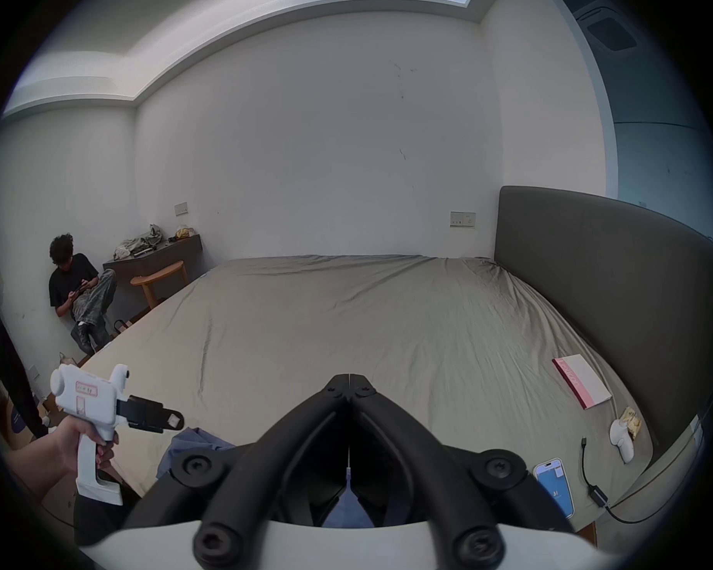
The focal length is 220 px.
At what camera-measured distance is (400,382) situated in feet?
1.664

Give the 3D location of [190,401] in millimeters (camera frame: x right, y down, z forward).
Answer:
(-434, 307, 414)

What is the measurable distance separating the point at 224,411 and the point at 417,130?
1574 mm

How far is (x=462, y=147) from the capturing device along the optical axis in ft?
3.572

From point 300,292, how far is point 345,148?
0.913 meters

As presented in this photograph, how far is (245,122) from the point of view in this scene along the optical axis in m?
1.121

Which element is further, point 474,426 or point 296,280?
point 296,280

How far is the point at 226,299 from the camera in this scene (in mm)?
946

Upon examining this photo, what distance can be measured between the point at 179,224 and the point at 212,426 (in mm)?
1888

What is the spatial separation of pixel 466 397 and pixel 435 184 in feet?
3.939

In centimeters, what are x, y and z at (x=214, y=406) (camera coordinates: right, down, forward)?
(-35.0, 30.4, 41.6)

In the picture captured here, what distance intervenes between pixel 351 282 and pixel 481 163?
112.0cm

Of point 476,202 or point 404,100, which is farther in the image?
point 476,202

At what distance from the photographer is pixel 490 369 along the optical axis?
0.503 metres

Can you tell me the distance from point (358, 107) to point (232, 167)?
95.9 centimetres

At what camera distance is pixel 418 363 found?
0.560m

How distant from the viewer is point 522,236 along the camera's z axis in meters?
0.957

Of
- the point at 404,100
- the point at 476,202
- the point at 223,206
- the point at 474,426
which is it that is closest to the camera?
the point at 474,426

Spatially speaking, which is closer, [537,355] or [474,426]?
[474,426]

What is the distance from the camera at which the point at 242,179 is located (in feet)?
4.265

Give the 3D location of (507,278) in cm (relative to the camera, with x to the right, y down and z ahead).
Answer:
(83.3, -3.4, 102.9)

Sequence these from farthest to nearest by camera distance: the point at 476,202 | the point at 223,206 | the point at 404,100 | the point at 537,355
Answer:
1. the point at 223,206
2. the point at 476,202
3. the point at 404,100
4. the point at 537,355

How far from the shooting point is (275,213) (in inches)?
54.70
